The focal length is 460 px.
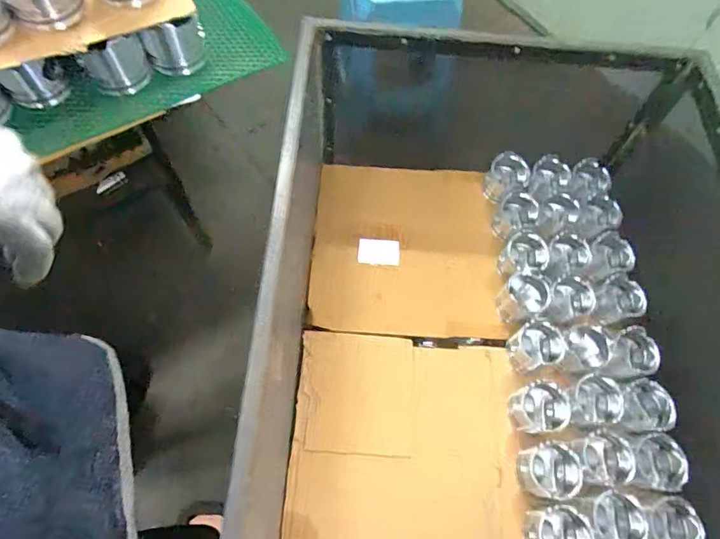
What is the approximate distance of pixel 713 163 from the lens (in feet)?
2.914

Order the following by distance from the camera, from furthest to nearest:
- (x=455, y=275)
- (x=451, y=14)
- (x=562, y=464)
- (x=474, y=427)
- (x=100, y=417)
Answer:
(x=451, y=14), (x=455, y=275), (x=474, y=427), (x=562, y=464), (x=100, y=417)

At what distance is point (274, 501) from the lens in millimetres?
802

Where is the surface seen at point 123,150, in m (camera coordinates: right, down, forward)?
(-0.428, -0.215, 0.826)

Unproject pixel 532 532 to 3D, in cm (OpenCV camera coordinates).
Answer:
(29.0, 44.2, 76.5)

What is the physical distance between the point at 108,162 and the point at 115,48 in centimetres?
25.2

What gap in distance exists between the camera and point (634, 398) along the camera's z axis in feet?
2.827

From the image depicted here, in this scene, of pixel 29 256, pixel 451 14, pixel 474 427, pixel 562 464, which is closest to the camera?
pixel 29 256

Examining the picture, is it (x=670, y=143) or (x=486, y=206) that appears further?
(x=486, y=206)

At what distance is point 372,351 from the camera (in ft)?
3.058

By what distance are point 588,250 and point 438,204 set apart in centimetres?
34.9

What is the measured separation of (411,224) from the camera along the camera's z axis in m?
1.127

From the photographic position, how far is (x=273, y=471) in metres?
0.815

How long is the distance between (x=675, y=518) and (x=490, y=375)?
1.210ft

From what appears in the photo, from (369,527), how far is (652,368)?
0.608 meters

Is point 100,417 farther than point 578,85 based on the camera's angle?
No

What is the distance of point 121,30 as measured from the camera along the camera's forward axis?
2.032 ft

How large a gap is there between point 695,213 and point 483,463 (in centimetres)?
67.6

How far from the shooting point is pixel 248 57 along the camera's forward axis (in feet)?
2.411

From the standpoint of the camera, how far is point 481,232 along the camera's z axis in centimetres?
109.4

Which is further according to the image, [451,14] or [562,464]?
[451,14]

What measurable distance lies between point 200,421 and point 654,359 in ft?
3.361

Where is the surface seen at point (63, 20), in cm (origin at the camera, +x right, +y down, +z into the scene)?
(-39.7, -33.4, 61.0)
